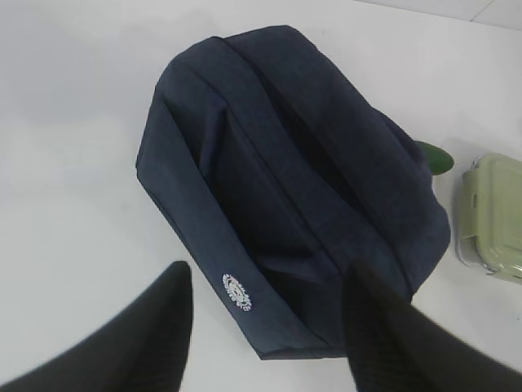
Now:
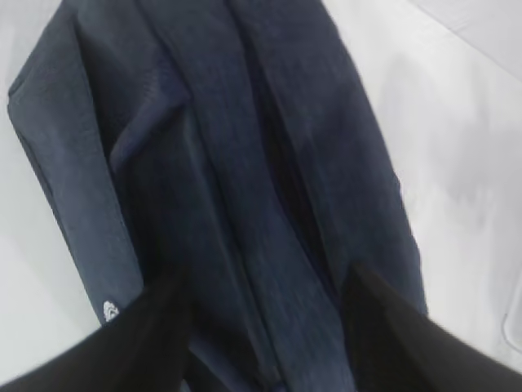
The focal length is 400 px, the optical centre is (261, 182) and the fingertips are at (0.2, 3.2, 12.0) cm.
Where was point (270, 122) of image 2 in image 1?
[288, 115]
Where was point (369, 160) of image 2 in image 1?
[360, 117]
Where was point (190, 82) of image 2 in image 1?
[224, 95]
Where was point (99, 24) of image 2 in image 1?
[177, 92]
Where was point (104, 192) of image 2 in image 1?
[202, 192]
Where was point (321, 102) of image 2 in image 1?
[318, 92]
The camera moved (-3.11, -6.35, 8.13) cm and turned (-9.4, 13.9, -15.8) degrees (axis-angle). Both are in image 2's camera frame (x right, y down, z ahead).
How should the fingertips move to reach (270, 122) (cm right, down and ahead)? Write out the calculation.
In image 1: (288, 115)
Lens distortion: small
Without the rotation = (288, 115) rotated by (9.4, -13.9, 15.8) degrees = (218, 42)
Disparity in y = 42 − 122 = -80 px
Pixels from centre = 42 − 182 = -140 px
Depth = (focal length × move down − pixels from centre × move ahead) / disparity = (400 × (-6.35) − (-140) × 8.13) / (-80) = (-2540 − (-1138.2)) / (-80) = -1401.8 / (-80) = 17.5 cm
Right of the camera = (x − centre x) × depth / focal length = (270 − 261) × 17.5 / 400 = 0.4 cm
Down from the camera = (y − centre y) × depth / focal length = (122 − 182) × 17.5 / 400 = -2.6 cm
From the fingertips = (right, down, depth) − fingertips = (0.4, -2.6, 17.5) − (0.2, 3.2, 12.0) = (0.2, -5.8, 5.5) cm
Between the fingers? no
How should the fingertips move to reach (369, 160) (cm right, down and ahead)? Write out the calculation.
In image 1: (360, 117)
Lens distortion: small
Without the rotation = (360, 117) rotated by (9.4, -13.9, 15.8) degrees = (287, 68)
Disparity in y = 68 − 160 = -92 px
Pixels from centre = 68 − 182 = -114 px
Depth = (focal length × move down − pixels from centre × move ahead) / disparity = (400 × (-6.35) − (-114) × 8.13) / (-92) = (-2540 − (-926.82)) / (-92) = -1613.18 / (-92) = 17.5 cm
Right of the camera = (x − centre x) × depth / focal length = (369 − 261) × 17.5 / 400 = 4.7 cm
Down from the camera = (y − centre y) × depth / focal length = (160 − 182) × 17.5 / 400 = -1.0 cm
From the fingertips = (right, down, depth) − fingertips = (4.7, -1.0, 17.5) − (0.2, 3.2, 12.0) = (4.5, -4.2, 5.5) cm
Between the fingers? no
